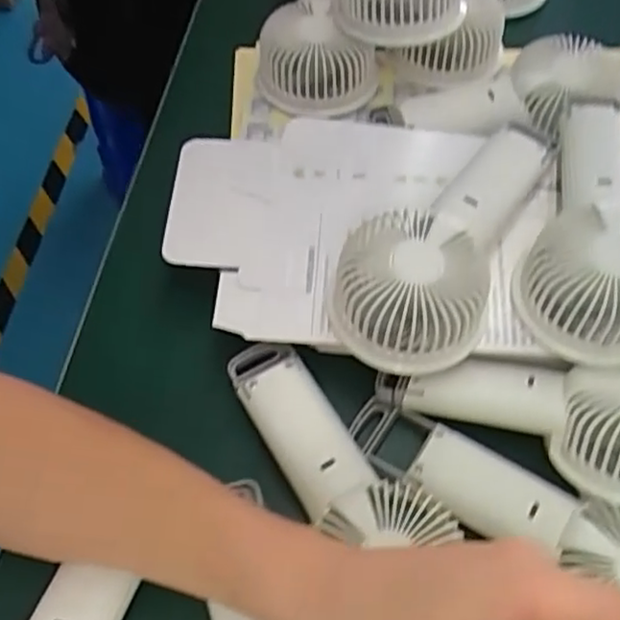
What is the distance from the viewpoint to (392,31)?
0.452 m

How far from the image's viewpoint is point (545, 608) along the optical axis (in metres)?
0.216

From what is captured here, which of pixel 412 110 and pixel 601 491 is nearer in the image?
pixel 601 491

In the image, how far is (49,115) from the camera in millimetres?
1525

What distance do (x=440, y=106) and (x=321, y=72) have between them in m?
0.085

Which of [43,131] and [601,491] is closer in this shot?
[601,491]

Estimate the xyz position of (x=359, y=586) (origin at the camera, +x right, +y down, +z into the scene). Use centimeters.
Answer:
(1.8, 9.9, 23.7)

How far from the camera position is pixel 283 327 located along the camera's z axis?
1.233 feet

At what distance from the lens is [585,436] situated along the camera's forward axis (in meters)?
0.337

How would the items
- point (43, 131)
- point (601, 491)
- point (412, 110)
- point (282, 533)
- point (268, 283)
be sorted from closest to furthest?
point (282, 533) → point (601, 491) → point (268, 283) → point (412, 110) → point (43, 131)

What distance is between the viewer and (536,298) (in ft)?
1.176

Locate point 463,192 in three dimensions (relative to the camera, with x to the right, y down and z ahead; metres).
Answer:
(0.087, -0.066, 0.379)

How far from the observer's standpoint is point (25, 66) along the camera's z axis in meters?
1.566

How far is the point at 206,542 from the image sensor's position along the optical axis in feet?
0.906

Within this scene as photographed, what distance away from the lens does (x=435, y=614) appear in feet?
0.717

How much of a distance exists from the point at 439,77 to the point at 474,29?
0.043 meters

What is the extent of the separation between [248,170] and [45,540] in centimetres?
23.9

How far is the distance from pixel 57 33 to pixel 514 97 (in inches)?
22.20

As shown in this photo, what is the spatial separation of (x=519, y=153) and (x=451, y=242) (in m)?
0.087

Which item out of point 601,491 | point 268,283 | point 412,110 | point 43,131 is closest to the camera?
point 601,491

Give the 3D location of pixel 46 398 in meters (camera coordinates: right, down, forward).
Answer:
(-0.132, 0.045, 0.349)

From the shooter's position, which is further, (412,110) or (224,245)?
(412,110)

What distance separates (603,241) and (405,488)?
0.556 feet
